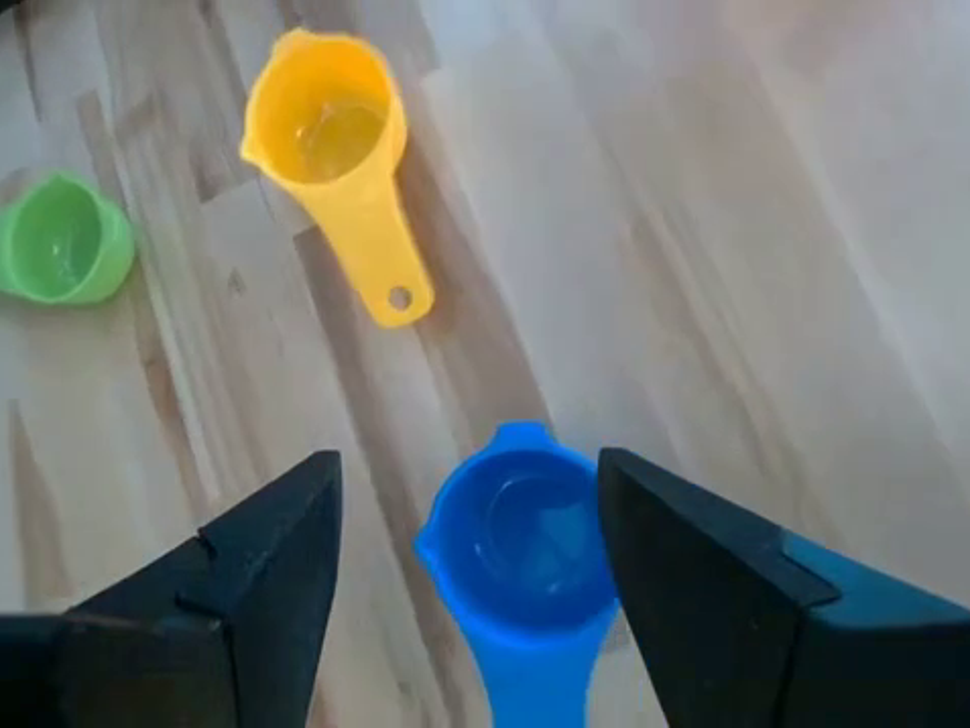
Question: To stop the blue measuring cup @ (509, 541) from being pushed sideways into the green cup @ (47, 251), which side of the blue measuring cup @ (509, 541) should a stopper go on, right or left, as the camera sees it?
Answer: left

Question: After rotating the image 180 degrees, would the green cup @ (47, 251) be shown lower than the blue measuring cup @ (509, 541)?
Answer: yes

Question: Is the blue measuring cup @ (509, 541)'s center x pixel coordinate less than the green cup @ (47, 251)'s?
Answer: no

